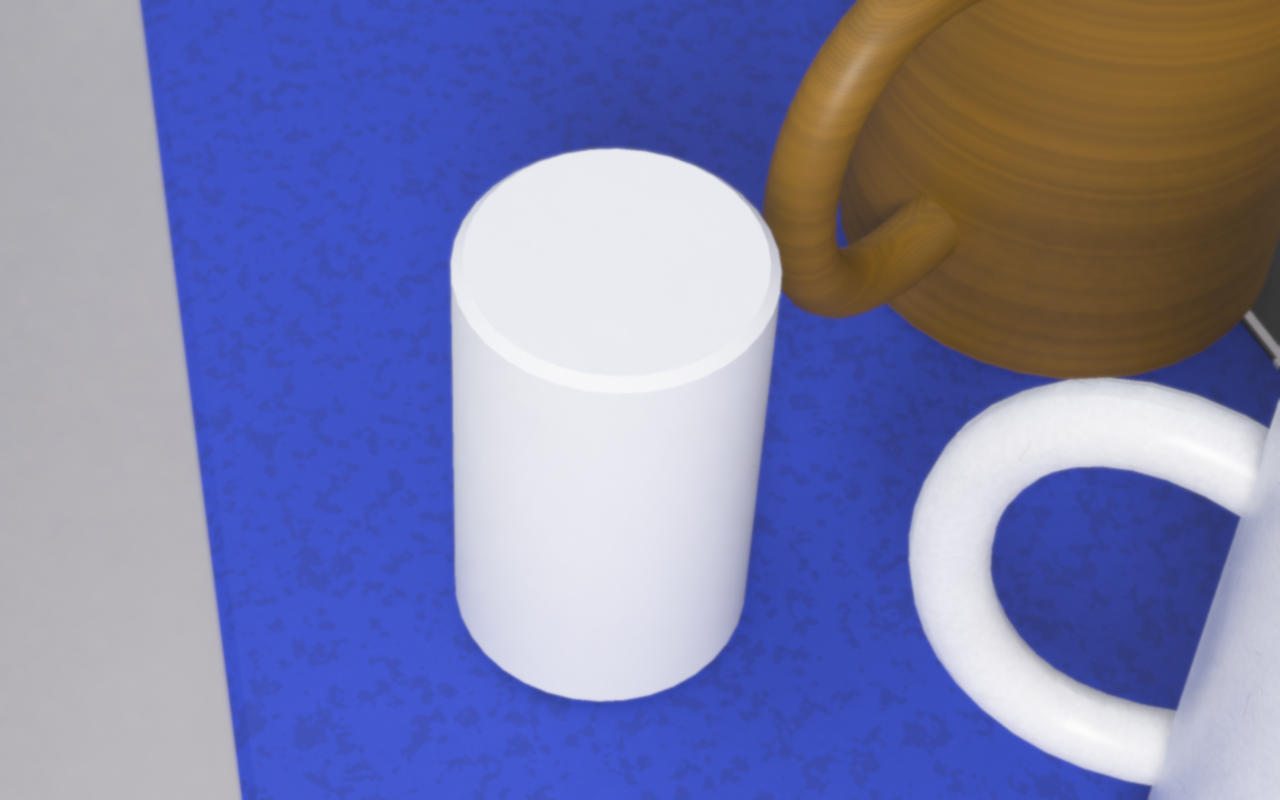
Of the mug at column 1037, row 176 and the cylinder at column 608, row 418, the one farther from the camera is the mug.
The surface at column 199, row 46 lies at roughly 47.2 centimetres from the camera.
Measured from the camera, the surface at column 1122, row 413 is 31.7 centimetres away.
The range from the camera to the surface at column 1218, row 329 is 43.6 centimetres.
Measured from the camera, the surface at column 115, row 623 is 118.8 centimetres away.
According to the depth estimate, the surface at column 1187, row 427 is 31.5 centimetres from the camera.
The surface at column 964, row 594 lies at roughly 34.8 centimetres from the camera.
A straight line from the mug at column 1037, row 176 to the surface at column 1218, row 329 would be 5.1 centimetres long.
